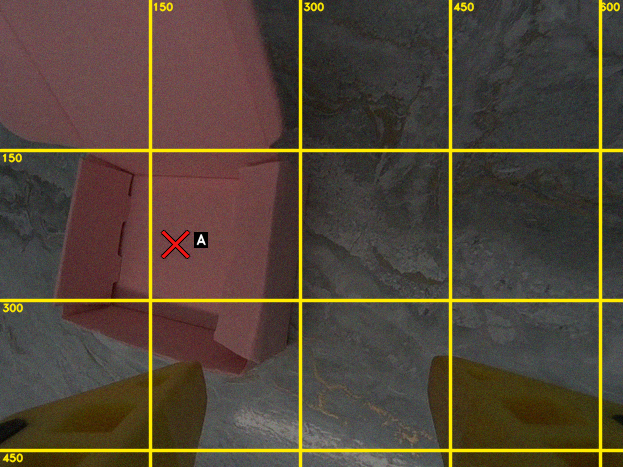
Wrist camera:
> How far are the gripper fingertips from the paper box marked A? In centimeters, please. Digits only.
19.4
